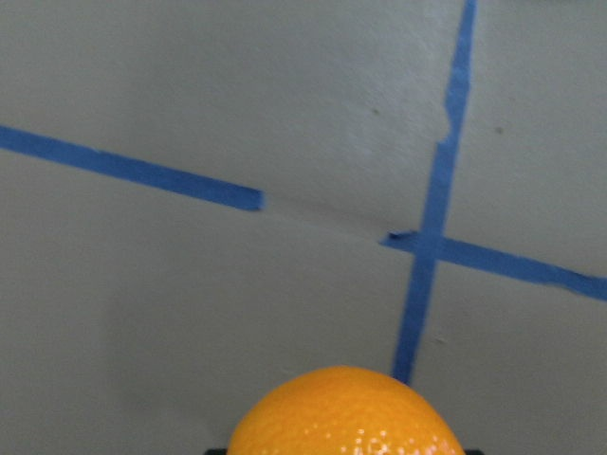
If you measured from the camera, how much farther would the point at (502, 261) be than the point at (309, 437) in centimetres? 6
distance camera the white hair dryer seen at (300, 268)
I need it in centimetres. not in the image
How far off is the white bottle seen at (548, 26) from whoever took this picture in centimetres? no white bottle in this image
